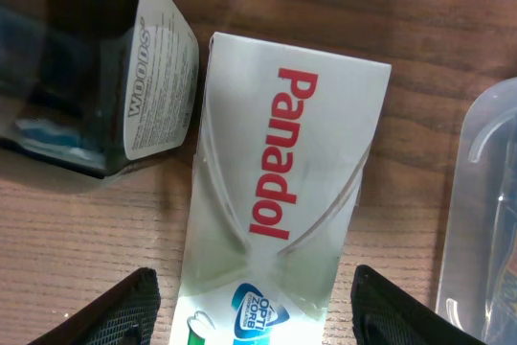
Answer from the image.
Please say distance from gripper finger tip until the white Panadol box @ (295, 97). Use cm. Just the number.
5.7

